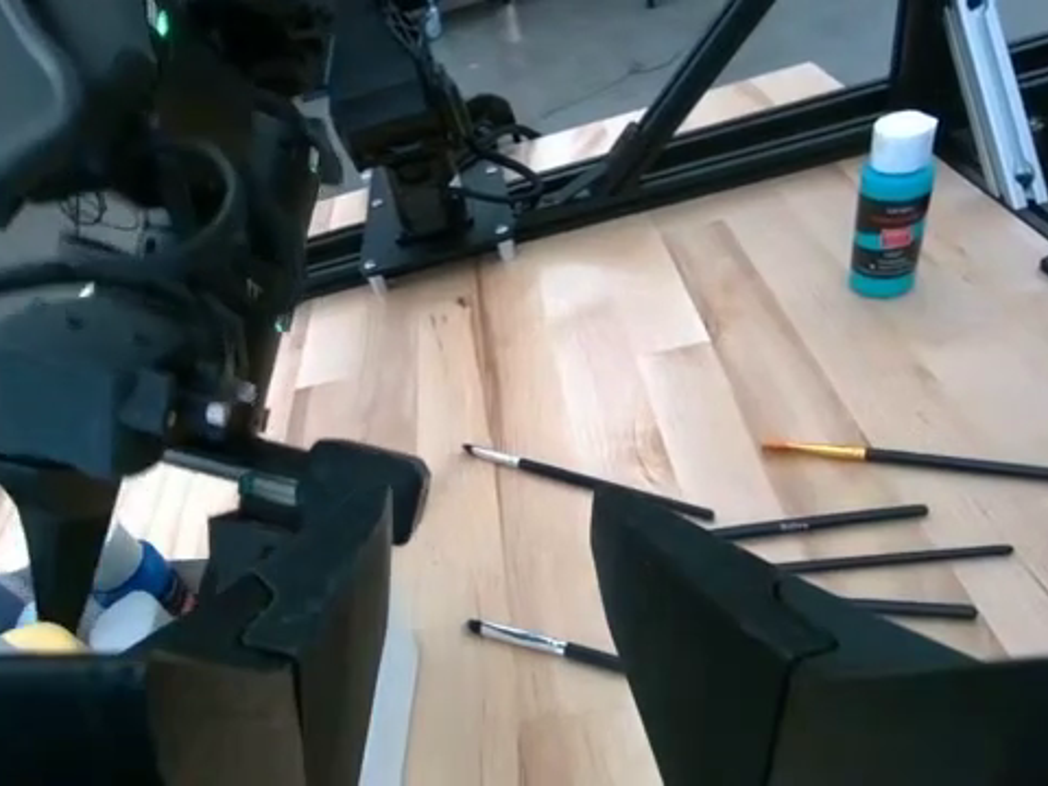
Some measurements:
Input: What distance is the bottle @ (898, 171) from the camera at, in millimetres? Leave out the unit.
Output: 359
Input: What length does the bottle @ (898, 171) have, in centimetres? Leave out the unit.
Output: 10.1
